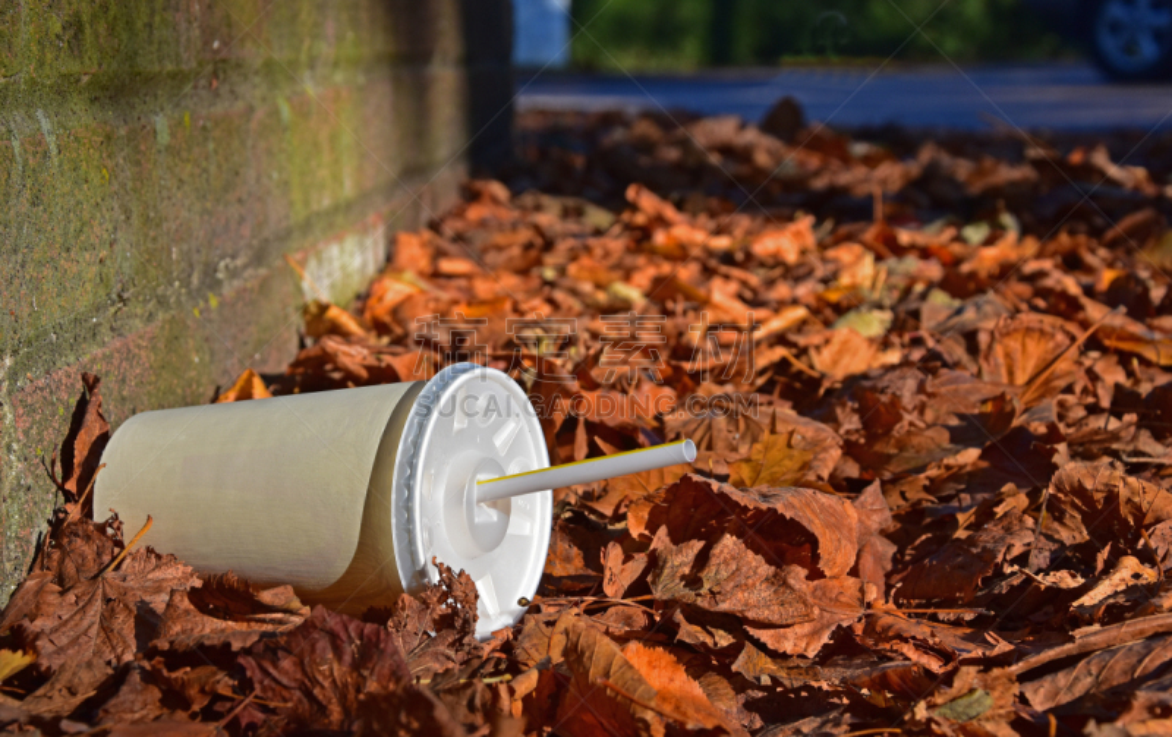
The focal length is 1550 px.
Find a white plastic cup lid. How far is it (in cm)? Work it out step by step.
Position in the image: (444, 490)
Endpoints: (459, 364), (485, 636)
Size in pixels = √((485 - 459)² + (636 - 364)²) = 273 px
Actual size ≈ 9.0 cm
Depth = focal length · actual size / size in pixels = 1550 · 9.0 / 273 = 51.1 cm
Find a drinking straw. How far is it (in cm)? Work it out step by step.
Position in the image: (585, 472)
Endpoints: (476, 493), (693, 449)
Size in pixels = √((693 - 476)² + (493 - 449)²) = 221 px
Actual size ≈ 7.1 cm
Depth = focal length · actual size / size in pixels = 1550 · 7.1 / 221 = 49.8 cm
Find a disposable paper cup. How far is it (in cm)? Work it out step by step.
Position in the image: (345, 491)
Endpoints: (98, 482), (551, 495)
Size in pixels = √((551 - 98)² + (495 - 482)²) = 453 px
Actual size ≈ 14.7 cm
Depth = focal length · actual size / size in pixels = 1550 · 14.7 / 453 = 50.3 cm
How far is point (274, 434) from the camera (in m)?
0.51
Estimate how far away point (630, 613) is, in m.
0.51
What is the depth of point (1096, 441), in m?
0.60
